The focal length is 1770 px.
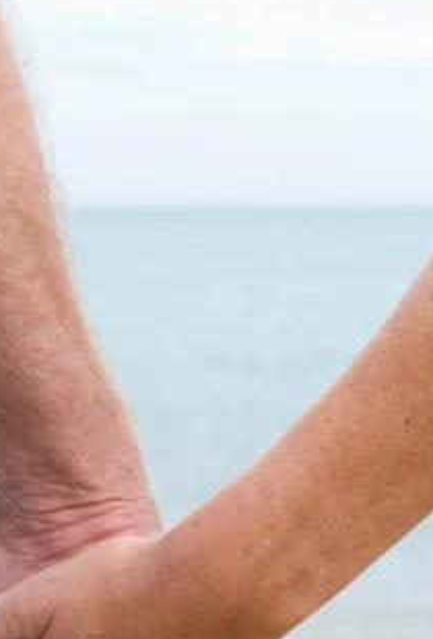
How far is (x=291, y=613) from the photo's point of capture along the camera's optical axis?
130 centimetres

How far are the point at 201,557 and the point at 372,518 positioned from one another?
0.13 meters

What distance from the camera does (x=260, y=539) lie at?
1.28 m

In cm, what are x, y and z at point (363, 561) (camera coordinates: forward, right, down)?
(129, 11, 18)

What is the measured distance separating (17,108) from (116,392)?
27 centimetres

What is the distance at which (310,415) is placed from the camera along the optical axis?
4.17 feet

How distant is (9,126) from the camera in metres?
1.54

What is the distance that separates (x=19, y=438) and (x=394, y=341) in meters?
0.47

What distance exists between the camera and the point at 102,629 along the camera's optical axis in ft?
4.68

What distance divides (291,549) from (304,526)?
0.02 m

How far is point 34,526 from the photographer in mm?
1611

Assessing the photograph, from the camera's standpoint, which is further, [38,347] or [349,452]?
[38,347]

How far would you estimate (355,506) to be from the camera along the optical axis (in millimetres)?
1253

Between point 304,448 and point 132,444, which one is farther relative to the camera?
point 132,444

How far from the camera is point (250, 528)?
1.28 m

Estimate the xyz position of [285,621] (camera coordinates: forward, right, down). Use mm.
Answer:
(1315, 51, 224)

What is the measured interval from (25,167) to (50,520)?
1.04ft

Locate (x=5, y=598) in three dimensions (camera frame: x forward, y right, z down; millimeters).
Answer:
(1532, -183, 242)

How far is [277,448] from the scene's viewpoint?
128 cm

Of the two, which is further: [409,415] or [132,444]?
[132,444]

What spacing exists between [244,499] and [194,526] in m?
0.05
